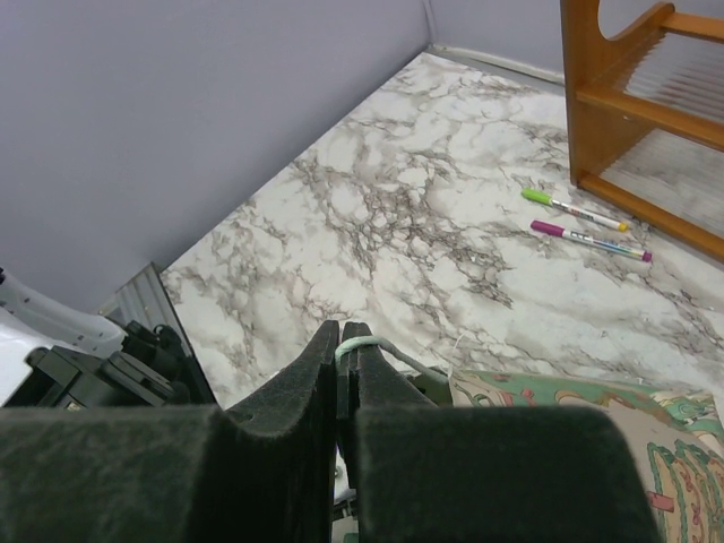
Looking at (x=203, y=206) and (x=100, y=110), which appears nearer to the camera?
(x=100, y=110)

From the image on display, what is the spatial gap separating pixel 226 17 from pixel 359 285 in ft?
1.616

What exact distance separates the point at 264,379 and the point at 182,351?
178 mm

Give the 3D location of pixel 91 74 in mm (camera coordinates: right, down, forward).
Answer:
(-412, -301, 664)

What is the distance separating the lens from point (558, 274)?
534 millimetres

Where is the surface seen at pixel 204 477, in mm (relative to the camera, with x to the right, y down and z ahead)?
(-11, 14, 31)

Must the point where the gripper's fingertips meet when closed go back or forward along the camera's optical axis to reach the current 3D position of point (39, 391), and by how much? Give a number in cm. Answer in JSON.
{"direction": "forward", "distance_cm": 11.2}

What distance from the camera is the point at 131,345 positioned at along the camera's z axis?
58.5 cm

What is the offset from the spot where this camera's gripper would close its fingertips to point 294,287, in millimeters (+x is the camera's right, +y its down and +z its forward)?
(-102, 4, 548)

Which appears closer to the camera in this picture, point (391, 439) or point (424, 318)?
point (391, 439)

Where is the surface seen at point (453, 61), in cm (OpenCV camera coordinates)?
(17.4, -41.4, 86.6)

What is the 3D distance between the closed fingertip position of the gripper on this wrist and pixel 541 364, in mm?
400

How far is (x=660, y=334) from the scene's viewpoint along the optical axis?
1.490 ft

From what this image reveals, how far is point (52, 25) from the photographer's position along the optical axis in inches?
24.13

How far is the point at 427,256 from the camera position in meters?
0.628

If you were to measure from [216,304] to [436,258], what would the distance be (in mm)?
379

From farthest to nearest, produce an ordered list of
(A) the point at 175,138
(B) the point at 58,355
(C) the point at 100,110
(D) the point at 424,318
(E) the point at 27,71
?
(A) the point at 175,138
(C) the point at 100,110
(E) the point at 27,71
(D) the point at 424,318
(B) the point at 58,355

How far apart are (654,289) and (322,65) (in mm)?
684

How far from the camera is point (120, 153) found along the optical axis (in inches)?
29.38

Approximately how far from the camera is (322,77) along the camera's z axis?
2.838ft

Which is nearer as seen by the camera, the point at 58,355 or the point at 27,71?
the point at 58,355

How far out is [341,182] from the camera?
0.791 m

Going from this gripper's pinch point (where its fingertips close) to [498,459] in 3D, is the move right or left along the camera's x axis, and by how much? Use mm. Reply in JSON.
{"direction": "right", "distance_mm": 17}

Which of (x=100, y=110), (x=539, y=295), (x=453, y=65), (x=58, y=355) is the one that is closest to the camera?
(x=58, y=355)

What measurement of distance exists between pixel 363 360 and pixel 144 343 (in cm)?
58.4

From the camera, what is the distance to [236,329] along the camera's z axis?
0.698 metres

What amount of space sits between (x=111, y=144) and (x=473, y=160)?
0.591 m
